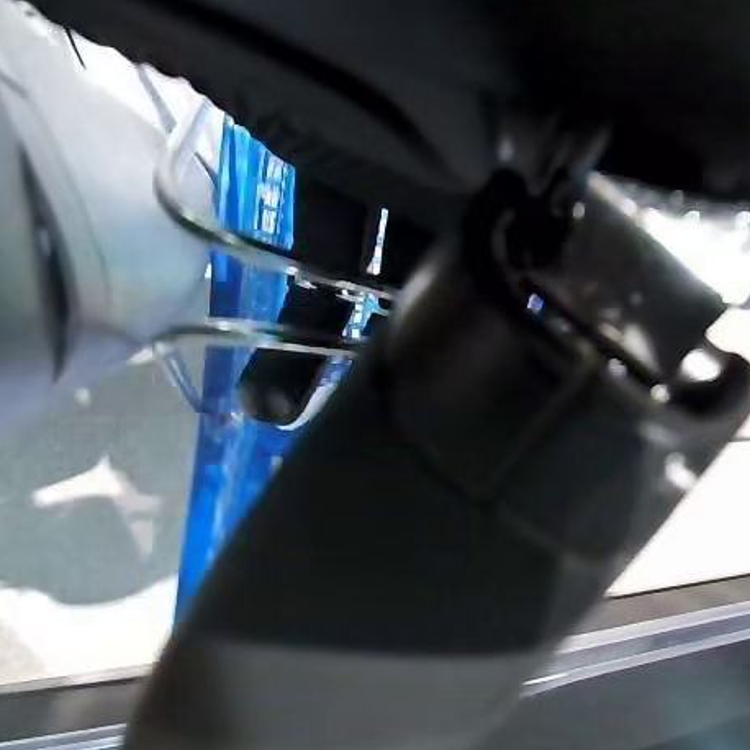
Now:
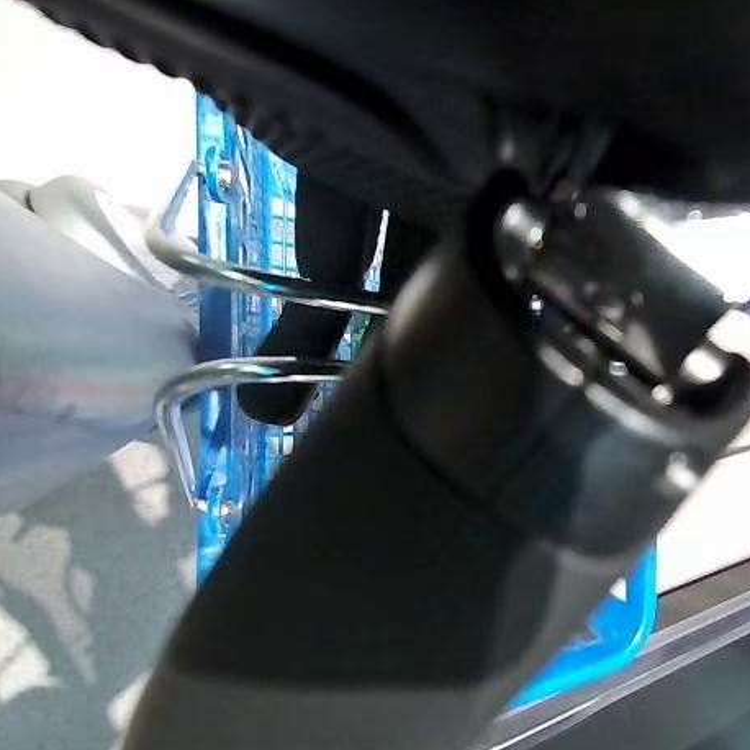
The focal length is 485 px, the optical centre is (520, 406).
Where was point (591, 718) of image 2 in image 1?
[561, 689]
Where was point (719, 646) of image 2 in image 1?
[702, 648]
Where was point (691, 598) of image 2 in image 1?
[683, 599]
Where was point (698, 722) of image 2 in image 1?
[668, 721]
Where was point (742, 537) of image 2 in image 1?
[747, 551]
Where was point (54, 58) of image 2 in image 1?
out of view
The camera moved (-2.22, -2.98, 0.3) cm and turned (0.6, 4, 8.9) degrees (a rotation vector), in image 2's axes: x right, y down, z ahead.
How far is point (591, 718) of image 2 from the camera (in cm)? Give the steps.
In image 1: (561, 689)
Lens distortion: small
Without the rotation = (561, 689) rotated by (-0.6, -4, -8.9) degrees = (571, 687)
Disparity in y = 687 - 718 = -31 px
Pixels from centre = 687 - 406 = 281 px
Depth = (focal length · move down - pixels from centre · move ahead) / disparity = (485 · (-2.98) - 281 · 0.3) / (-31) = (-1445.3 - 84.3) / (-31) = -1529.6 / (-31) = 49.3 cm
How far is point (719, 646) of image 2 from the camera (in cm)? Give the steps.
In image 1: (702, 648)
Lens distortion: small
Without the rotation = (702, 648) rotated by (-0.6, -4, -8.9) degrees = (700, 620)
Disparity in y = 620 - 646 = -26 px
Pixels from centre = 620 - 406 = 214 px
Depth = (focal length · move down - pixels from centre · move ahead) / disparity = (485 · (-2.98) - 214 · 0.3) / (-26) = (-1445.3 - 64.2) / (-26) = -1509.5 / (-26) = 58.1 cm
